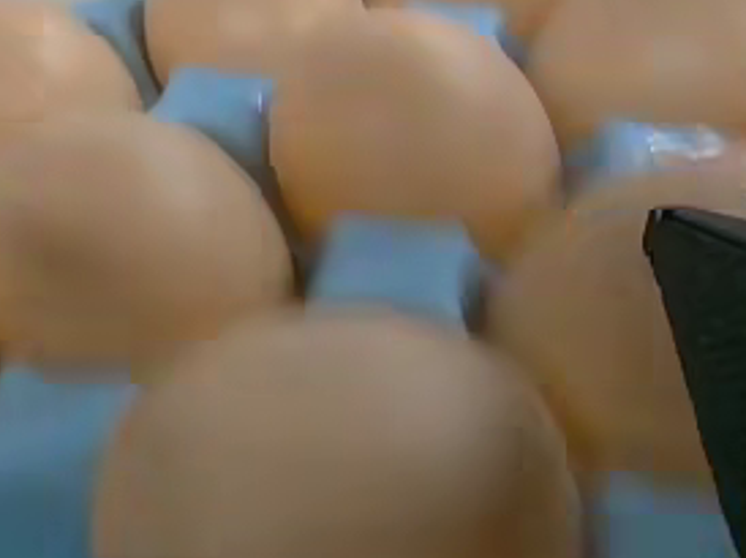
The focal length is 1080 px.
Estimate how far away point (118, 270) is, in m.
0.130
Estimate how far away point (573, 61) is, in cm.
16.2
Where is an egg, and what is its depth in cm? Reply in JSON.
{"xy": [336, 513], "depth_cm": 9.0}
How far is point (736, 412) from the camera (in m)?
0.086
